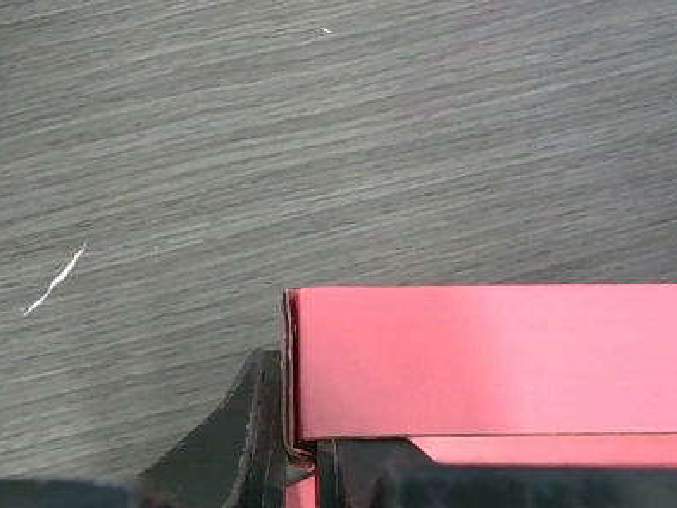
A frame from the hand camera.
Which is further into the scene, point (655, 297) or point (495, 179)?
Point (495, 179)

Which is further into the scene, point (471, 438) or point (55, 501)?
Point (471, 438)

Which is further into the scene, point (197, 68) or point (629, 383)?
Point (197, 68)

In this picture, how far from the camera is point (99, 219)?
Approx. 19.4 cm

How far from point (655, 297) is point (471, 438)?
Approx. 3.5 cm

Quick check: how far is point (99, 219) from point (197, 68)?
Approx. 5.7 cm

